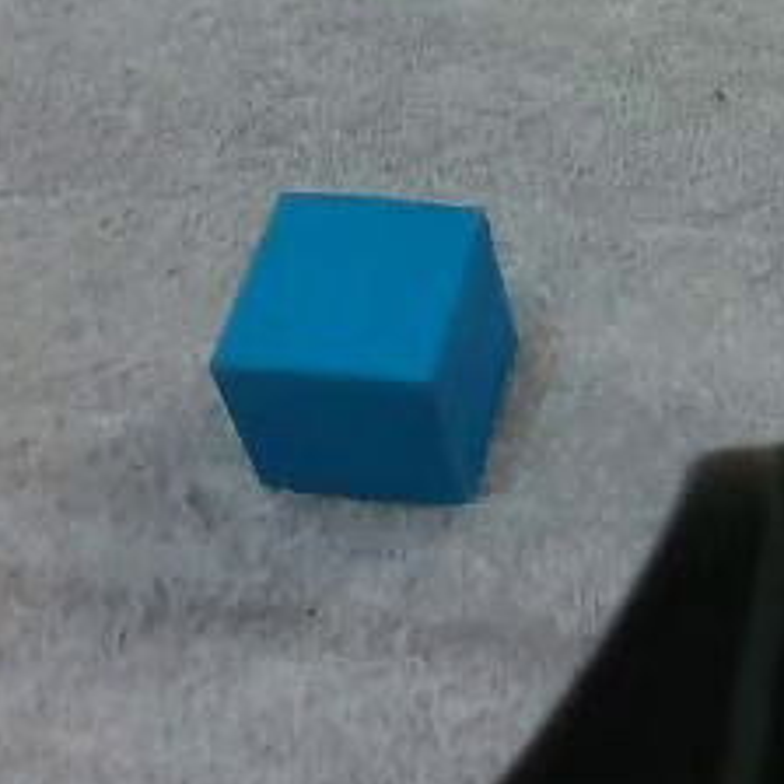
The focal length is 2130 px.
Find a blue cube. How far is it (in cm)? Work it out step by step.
Pixel: (365, 344)
Edge pixels: (350, 499), (378, 196)
Span in the image = sqrt((378 - 350)^2 + (499 - 196)^2) = 304 px
Physical span ≈ 5.4 cm
Distance from the camera = focal length * physical span / span in the image = 2130 * 5.4 / 304 = 37.8 cm
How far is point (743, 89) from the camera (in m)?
0.439
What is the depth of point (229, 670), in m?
0.357
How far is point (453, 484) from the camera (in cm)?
36.9
